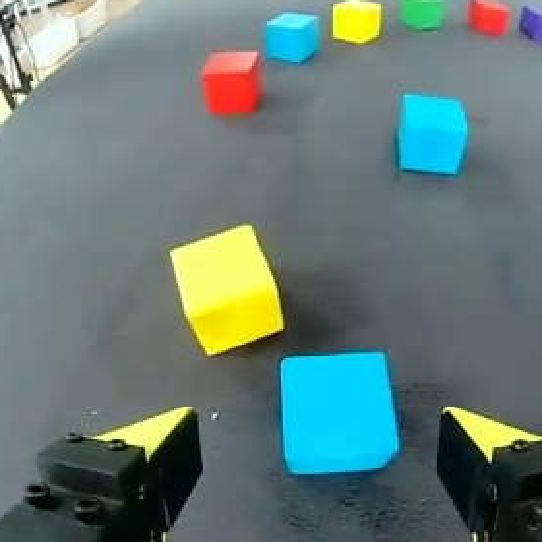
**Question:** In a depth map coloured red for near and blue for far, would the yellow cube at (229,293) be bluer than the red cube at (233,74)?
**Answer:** no

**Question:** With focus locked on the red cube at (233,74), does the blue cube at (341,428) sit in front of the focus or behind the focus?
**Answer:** in front of the focus

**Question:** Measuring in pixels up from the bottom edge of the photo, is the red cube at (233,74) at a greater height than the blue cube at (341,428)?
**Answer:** yes

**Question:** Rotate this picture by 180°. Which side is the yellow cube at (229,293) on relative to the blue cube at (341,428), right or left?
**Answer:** right

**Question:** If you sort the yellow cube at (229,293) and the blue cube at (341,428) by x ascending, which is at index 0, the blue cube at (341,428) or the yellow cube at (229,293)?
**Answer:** the yellow cube

